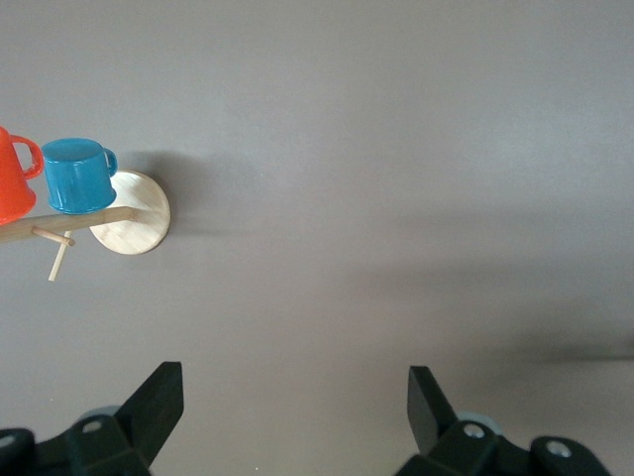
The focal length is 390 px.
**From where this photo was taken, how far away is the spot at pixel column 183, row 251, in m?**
about 0.602 m

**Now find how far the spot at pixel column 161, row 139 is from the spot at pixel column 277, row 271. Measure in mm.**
about 265 mm

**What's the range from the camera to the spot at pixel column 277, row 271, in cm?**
about 60.0 cm

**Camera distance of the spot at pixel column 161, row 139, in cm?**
about 57.6 cm

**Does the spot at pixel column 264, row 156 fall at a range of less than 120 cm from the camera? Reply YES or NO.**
YES

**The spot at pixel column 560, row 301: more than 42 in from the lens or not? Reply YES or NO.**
NO

